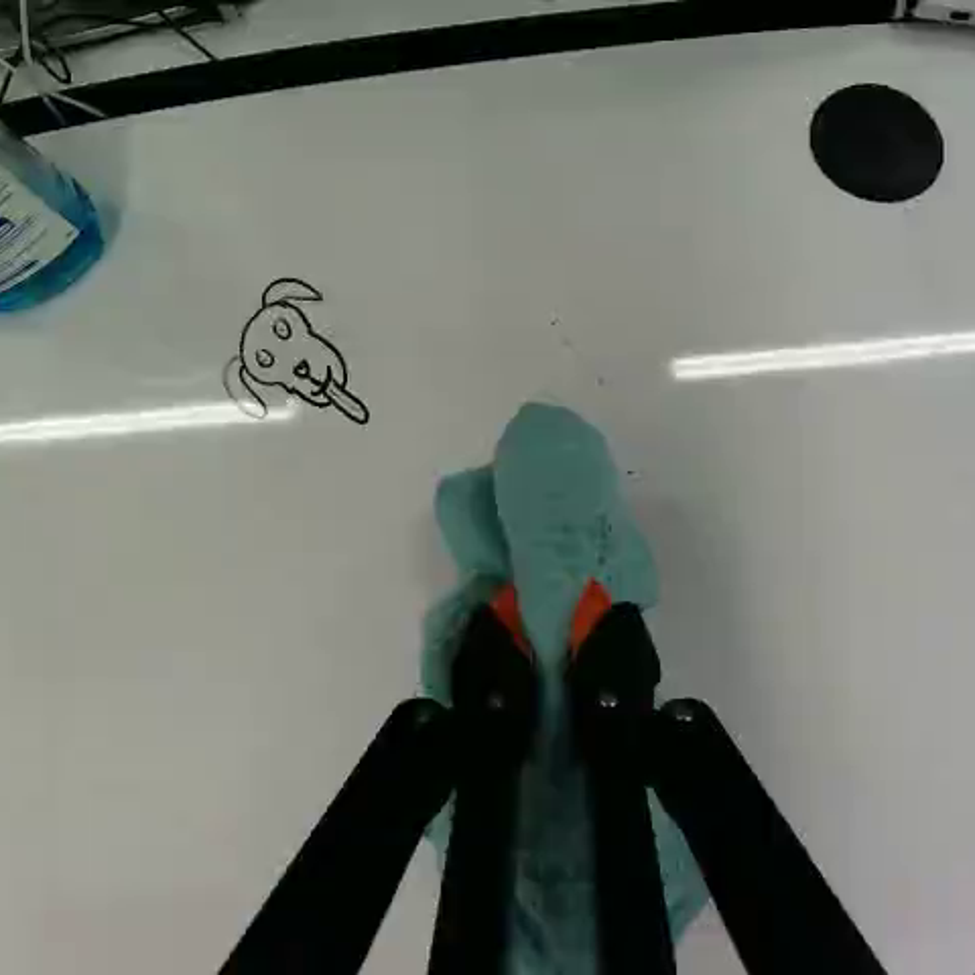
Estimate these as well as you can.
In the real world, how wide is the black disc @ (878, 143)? 9.2 cm
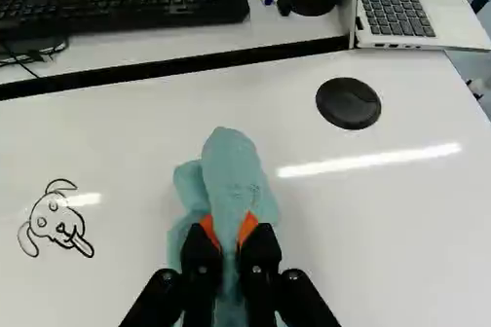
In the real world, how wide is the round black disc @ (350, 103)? 9.3 cm
